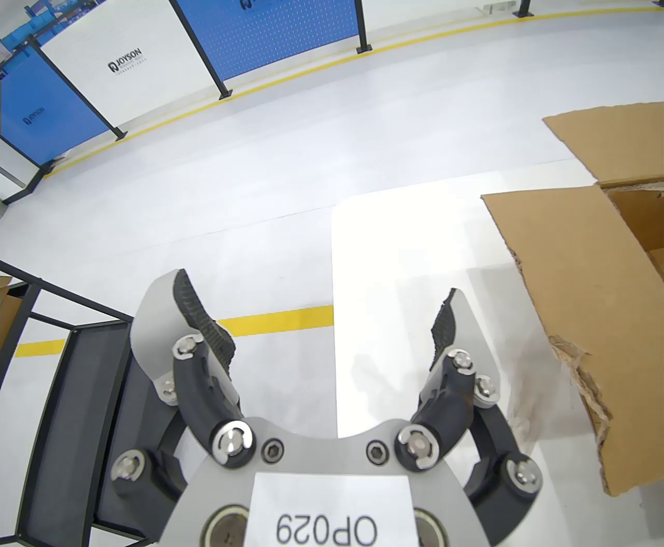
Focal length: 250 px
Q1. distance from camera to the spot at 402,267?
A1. About 0.399 m

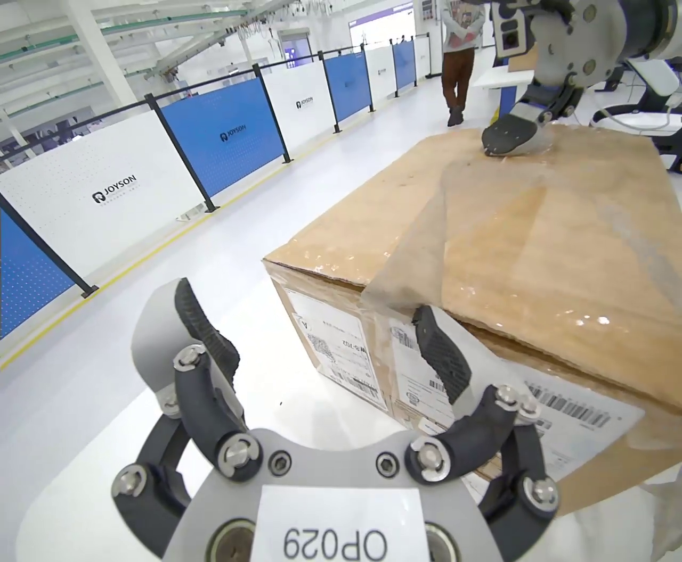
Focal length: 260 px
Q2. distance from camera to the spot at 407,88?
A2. About 6.086 m

